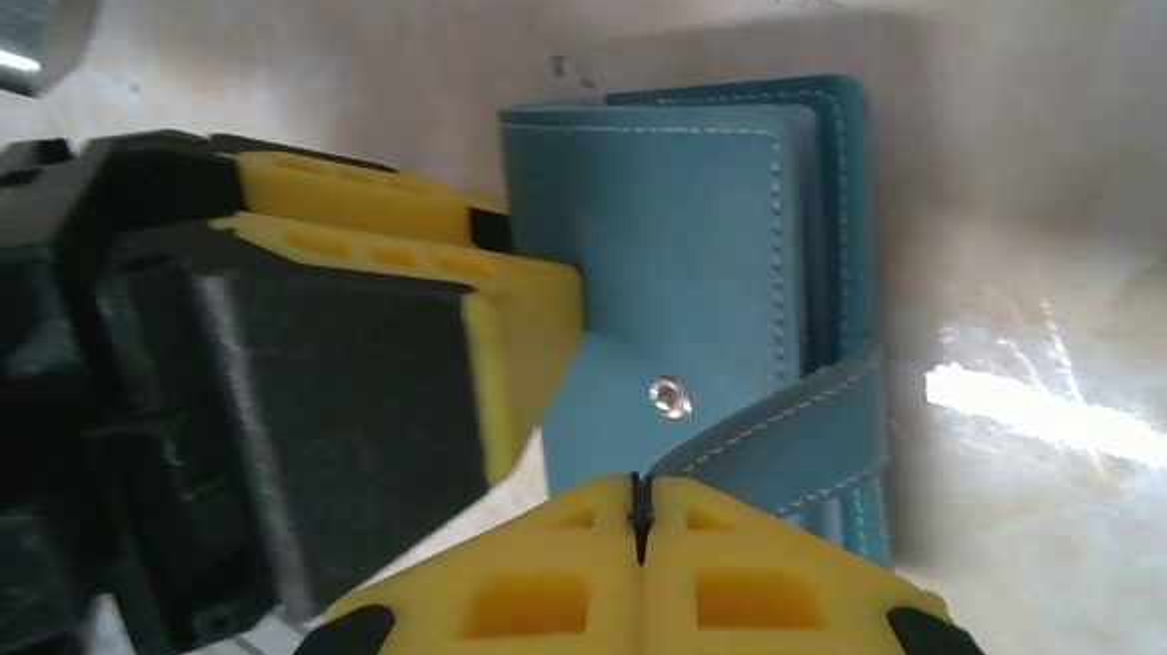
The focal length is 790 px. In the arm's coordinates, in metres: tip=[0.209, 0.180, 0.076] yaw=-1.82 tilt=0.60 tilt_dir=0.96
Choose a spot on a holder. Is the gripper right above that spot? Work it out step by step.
Holder: at (680, 256)
Where the gripper would land: (714, 454)
Offset right in the picture ≈ -0.020 m
Offset up in the picture ≈ 0.019 m
Picture right, in the arm's axes = (cos(yaw), sin(yaw)) = (cos(-1.82), sin(-1.82)) = (-0.247, -0.969)
Picture up, in the arm's axes = (-sin(yaw), cos(yaw)) = (0.969, -0.247)
Move = offset right × picture right + offset up × picture up = -0.020 × (-0.247, -0.969) + 0.019 × (0.969, -0.247) = (0.023, 0.015) m
Goal = tip + move = (0.209, 0.180) + (0.023, 0.015) = (0.232, 0.195) m
Length of the move = √(0.023² + 0.015²) = 0.027 m
Lined up (within 0.02 m)? 0.027 ≥ 0.02, so no
